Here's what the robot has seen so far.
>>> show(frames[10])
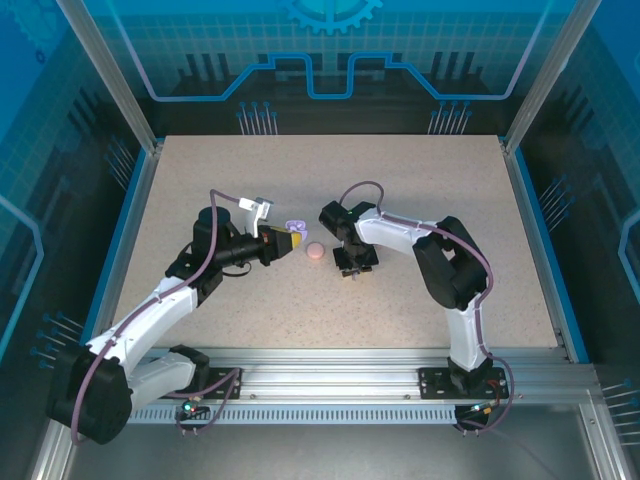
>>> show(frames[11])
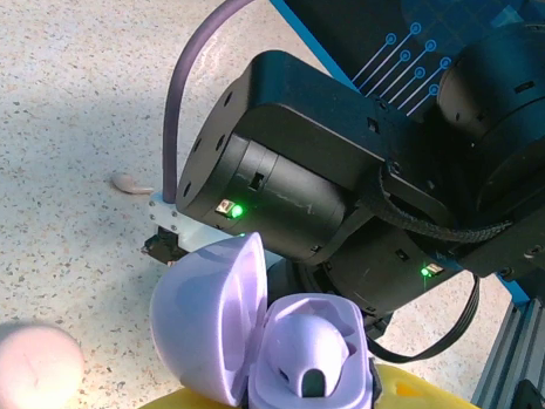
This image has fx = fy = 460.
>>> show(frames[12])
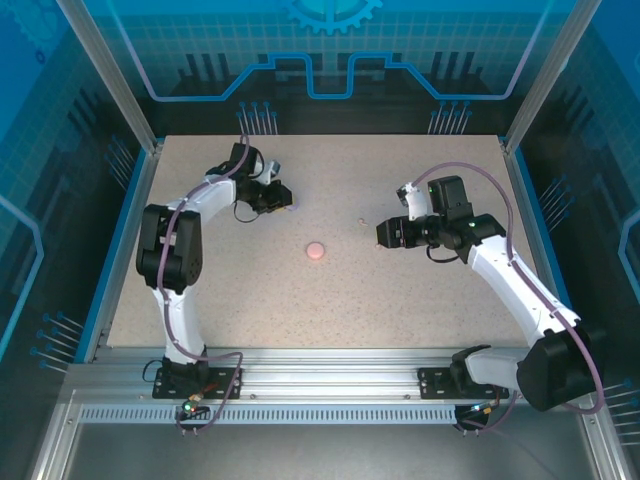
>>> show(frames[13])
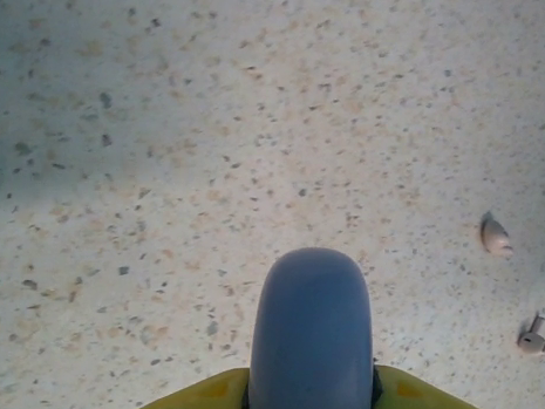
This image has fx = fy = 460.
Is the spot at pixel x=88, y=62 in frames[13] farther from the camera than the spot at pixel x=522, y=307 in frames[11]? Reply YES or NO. NO
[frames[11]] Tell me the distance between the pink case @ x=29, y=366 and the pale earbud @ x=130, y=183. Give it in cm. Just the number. 16.9
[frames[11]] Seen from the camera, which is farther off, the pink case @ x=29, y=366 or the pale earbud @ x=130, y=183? pale earbud
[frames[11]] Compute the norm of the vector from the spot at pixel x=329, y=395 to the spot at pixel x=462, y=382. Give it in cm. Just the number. 47.7
